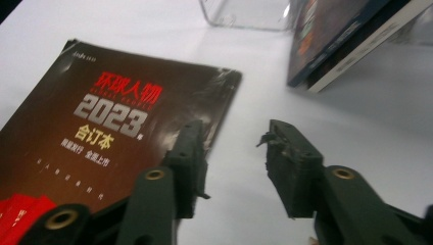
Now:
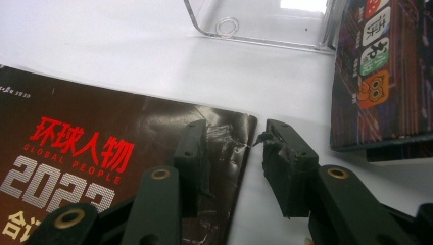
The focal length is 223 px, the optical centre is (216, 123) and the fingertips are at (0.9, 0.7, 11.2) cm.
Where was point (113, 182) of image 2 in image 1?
[147, 109]
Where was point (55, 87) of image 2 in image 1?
[113, 55]
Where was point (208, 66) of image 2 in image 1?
[214, 45]
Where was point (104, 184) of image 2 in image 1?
[141, 110]
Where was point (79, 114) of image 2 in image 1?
[127, 70]
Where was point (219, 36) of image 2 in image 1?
[222, 26]
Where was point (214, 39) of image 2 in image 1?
[219, 28]
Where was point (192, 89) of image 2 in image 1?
[202, 58]
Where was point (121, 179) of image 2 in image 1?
[152, 107]
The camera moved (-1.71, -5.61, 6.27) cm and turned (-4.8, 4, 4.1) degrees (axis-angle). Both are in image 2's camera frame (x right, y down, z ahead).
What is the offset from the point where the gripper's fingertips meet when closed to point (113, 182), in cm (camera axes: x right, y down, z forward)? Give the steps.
Match in image 1: (147, 109)
Lens distortion: small
Corrected for the turn = (147, 109) rotated by (4.8, -4, -4.1) degrees = (127, 95)
Shift in y = 95 - 182 = -87 px
Pixels from centre = 95 - 123 = -28 px
Depth = (focal length × move down - pixels from centre × move ahead) / shift = (223 × (-5.61) - (-28) × 6.27) / (-87) = (-1251.03 - (-175.56)) / (-87) = -1075.47 / (-87) = 12.4 cm
Right of the camera = (x - centre x) × depth / focal length = (113 - 216) × 12.4 / 223 = -5.7 cm
Down from the camera = (y - centre y) × depth / focal length = (182 - 123) × 12.4 / 223 = 3.3 cm
Offset = (right, down, depth) - fingertips = (-5.7, 3.3, 12.4) - (0.9, 0.7, 11.2) = (-6.6, 2.6, 1.2) cm
Between the fingers? no
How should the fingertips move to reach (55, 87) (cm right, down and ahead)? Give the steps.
Match in image 1: (113, 55)
Lens distortion: small
Corrected for the turn = (113, 55) rotated by (4.8, -4, -4.1) degrees = (84, 40)
Shift in y = 40 - 87 = -47 px
Pixels from centre = 40 - 123 = -83 px
Depth = (focal length × move down - pixels from centre × move ahead) / shift = (223 × (-5.61) - (-83) × 6.27) / (-47) = (-1251.03 - (-520.41)) / (-47) = -730.62 / (-47) = 15.5 cm
Right of the camera = (x - centre x) × depth / focal length = (55 - 216) × 15.5 / 223 = -11.2 cm
Down from the camera = (y - centre y) × depth / focal length = (87 - 123) × 15.5 / 223 = -2.5 cm
Offset = (right, down, depth) - fingertips = (-11.2, -2.5, 15.5) - (0.9, 0.7, 11.2) = (-12.1, -3.2, 4.3) cm
Between the fingers? no
